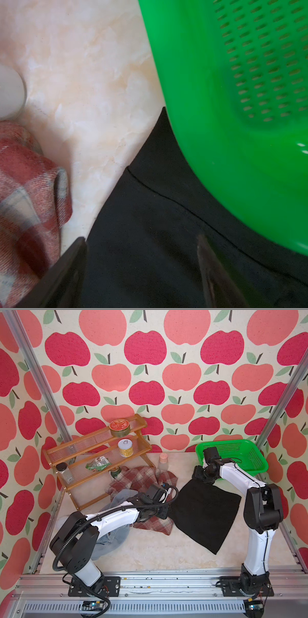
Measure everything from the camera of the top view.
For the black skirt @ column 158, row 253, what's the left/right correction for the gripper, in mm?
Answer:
Right by 19 millimetres
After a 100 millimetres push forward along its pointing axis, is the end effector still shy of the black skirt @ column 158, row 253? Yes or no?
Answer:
No
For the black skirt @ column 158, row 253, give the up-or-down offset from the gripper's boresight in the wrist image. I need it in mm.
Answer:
Down by 75 millimetres
